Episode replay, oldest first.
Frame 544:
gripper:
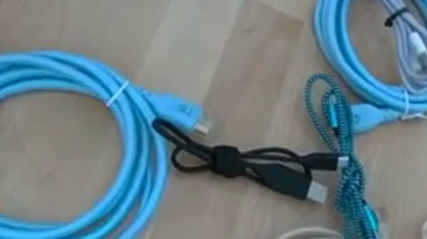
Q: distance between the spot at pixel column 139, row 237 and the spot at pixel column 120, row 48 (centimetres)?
12.6 cm
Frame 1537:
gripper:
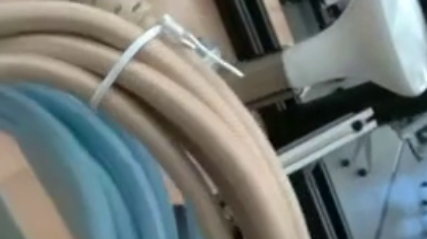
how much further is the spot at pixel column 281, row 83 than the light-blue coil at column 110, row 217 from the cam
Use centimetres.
26.3 cm
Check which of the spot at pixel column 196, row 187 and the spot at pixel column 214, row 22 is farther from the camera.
the spot at pixel column 214, row 22
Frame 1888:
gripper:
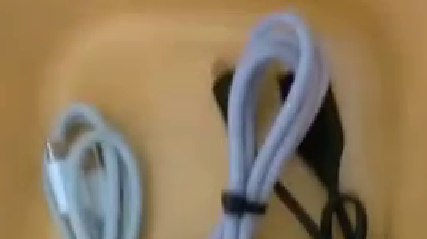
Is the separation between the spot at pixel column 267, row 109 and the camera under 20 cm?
yep
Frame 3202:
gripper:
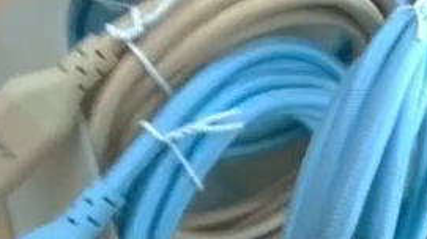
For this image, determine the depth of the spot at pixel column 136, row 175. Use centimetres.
12.9 cm
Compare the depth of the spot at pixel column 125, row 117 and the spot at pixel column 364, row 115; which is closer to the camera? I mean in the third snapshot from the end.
the spot at pixel column 125, row 117
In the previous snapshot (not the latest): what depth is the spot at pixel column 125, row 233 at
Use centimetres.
15.8 cm
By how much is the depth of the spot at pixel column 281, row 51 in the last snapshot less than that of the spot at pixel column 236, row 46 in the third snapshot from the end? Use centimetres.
35.1 cm
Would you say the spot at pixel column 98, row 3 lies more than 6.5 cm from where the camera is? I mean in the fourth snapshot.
yep
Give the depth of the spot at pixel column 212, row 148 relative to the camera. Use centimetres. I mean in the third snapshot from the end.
10.5 cm
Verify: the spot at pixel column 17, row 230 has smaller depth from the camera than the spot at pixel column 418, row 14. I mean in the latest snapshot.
nope
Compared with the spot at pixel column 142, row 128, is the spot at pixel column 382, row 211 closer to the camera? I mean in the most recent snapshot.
yep
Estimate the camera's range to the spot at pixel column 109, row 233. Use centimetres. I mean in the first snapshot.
29.4 cm
